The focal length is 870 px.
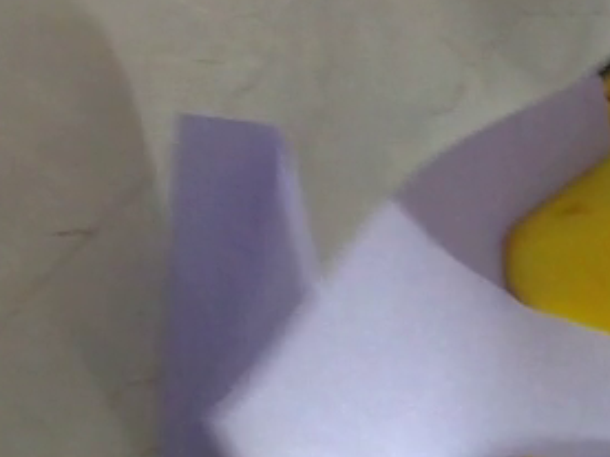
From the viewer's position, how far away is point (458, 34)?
243 mm

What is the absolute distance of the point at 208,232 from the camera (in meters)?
0.171

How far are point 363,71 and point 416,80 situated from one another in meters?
0.022

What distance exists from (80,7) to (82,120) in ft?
0.067

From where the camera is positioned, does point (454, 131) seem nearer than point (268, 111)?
No

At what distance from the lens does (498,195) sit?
15.2 centimetres

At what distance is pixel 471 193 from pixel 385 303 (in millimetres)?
25

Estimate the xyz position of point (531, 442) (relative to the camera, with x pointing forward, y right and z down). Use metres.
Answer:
(0.171, 0.045, 0.042)

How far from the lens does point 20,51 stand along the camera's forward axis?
145 mm

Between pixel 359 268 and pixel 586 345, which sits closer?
pixel 359 268

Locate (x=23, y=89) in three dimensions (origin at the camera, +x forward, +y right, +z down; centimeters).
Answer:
(14.5, -4.7, -2.3)

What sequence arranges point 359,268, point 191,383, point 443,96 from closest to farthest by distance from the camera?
point 359,268, point 191,383, point 443,96

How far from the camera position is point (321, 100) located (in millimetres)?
198

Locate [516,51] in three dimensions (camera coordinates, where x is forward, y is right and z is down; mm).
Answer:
(266, 66, -55)

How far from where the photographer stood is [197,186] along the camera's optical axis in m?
0.170

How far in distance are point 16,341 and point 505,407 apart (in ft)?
0.291

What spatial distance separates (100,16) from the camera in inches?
6.17

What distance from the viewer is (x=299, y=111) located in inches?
7.60

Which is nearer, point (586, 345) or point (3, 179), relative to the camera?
point (3, 179)

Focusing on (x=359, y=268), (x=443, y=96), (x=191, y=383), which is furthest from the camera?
(x=443, y=96)

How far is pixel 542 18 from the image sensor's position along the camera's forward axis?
280mm

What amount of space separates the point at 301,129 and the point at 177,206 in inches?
1.55
